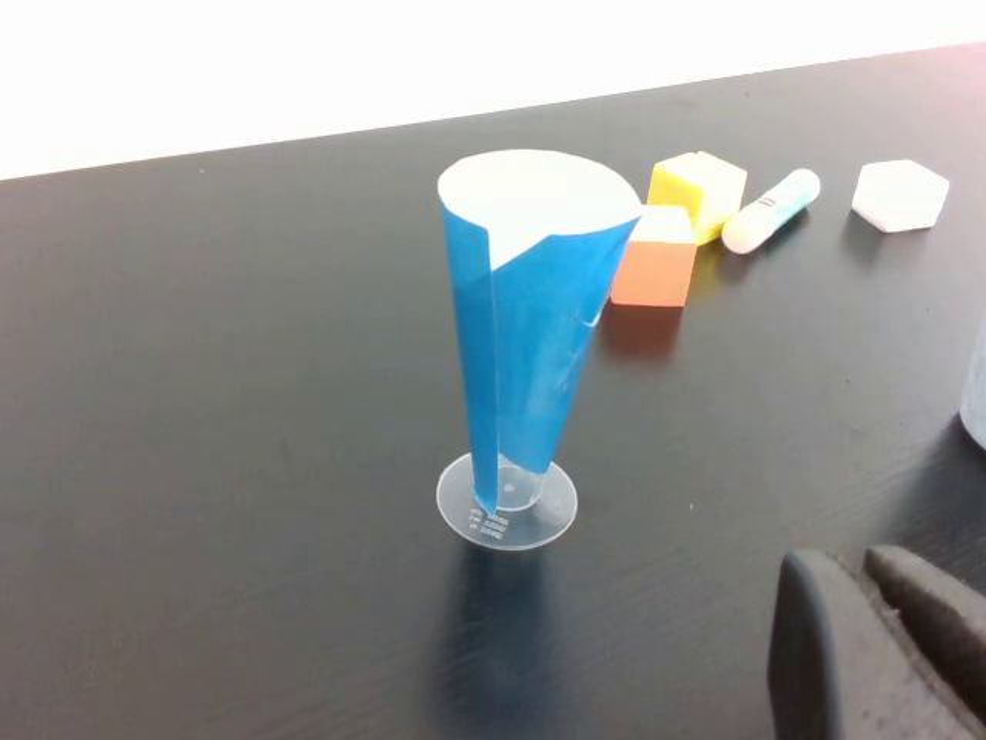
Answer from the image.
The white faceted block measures 5 centimetres across.
